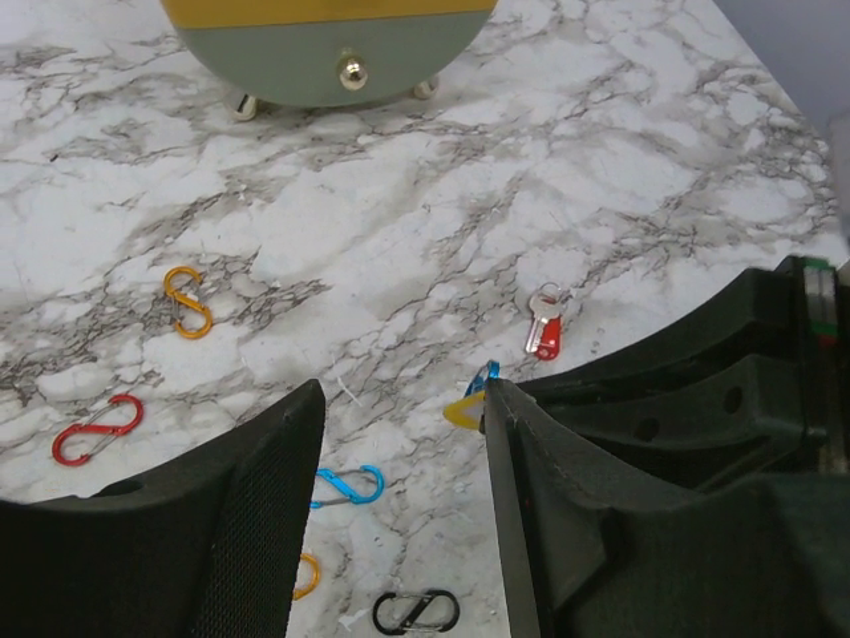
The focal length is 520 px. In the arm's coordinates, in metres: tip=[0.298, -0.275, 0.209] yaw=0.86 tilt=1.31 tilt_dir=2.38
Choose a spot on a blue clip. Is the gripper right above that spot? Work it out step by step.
Blue clip: pixel (373, 472)
Where the gripper would land: (352, 483)
Gap right in the picture ≈ 0.012 m
Gap up in the picture ≈ 0.005 m
Picture right, in the arm's axes = (cos(yaw), sin(yaw)) = (cos(0.86), sin(0.86)) = (0.652, 0.758)
Picture up, in the arm's axes = (-sin(yaw), cos(yaw)) = (-0.758, 0.652)
Move = gap right × picture right + gap up × picture up = 0.012 × (0.652, 0.758) + 0.005 × (-0.758, 0.652) = (0.004, 0.012) m
Target = tip + move = (0.298, -0.275) + (0.004, 0.012) = (0.302, -0.263) m
Distance to move = √(0.004² + 0.012²) = 0.013 m
Lined up (within 0.02 m)? 0.013 < 0.02, so yes
